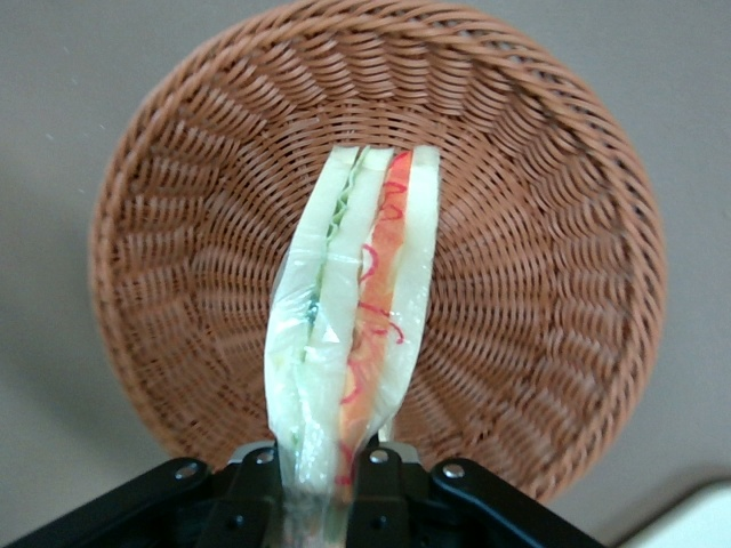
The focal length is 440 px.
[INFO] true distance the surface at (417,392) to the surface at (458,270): 8.3 centimetres
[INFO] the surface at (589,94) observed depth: 18.7 centimetres
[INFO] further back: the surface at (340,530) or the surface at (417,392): the surface at (417,392)
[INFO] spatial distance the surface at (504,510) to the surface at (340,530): 4.5 centimetres
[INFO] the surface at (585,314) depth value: 23.5 centimetres
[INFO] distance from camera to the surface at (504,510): 9.5 centimetres
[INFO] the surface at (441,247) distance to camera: 25.3 centimetres
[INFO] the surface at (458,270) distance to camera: 25.5 centimetres
